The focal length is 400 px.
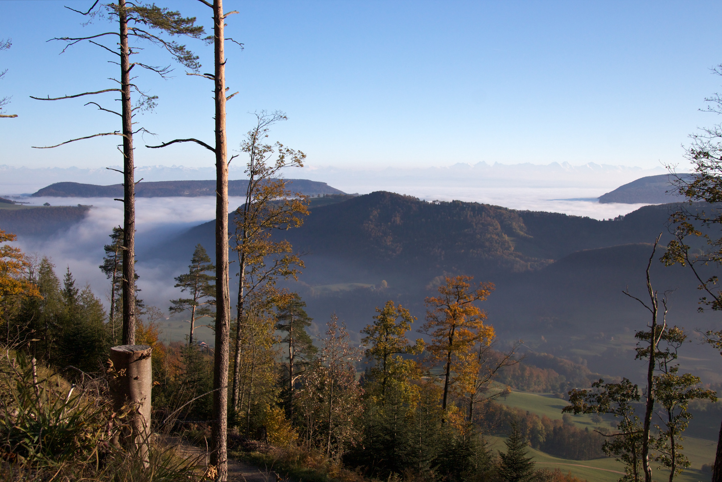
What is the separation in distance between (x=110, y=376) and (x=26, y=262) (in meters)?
24.6

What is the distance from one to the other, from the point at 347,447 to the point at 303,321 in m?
10.6

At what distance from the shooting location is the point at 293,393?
23875 millimetres

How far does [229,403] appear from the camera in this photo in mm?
20297

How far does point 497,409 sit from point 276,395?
70934 mm

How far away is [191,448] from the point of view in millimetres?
11297

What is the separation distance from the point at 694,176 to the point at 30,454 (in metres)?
13.0

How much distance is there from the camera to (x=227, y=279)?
8.09 metres

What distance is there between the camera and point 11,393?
3.75 metres

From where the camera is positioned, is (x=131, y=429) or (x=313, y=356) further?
(x=313, y=356)

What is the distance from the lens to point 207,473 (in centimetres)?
378

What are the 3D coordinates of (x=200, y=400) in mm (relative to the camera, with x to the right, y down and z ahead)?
(-9455, 9403, 23562)

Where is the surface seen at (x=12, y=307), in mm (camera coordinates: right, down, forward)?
(-17045, 3239, 19594)

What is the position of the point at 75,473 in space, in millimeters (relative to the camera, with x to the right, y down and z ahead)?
(-2365, 1923, 3312)

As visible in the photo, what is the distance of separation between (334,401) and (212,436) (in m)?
10.0

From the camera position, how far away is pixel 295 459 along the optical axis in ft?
39.8

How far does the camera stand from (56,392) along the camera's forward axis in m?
4.43

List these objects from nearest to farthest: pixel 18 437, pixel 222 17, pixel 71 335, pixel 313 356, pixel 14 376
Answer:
pixel 18 437 → pixel 14 376 → pixel 222 17 → pixel 71 335 → pixel 313 356

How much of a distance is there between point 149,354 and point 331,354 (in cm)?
1399

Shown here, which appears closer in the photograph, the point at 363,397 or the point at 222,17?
the point at 222,17

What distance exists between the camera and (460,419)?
2103 centimetres

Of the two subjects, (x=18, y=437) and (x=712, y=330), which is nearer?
(x=18, y=437)

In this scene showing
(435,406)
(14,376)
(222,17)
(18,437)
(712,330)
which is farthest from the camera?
(435,406)
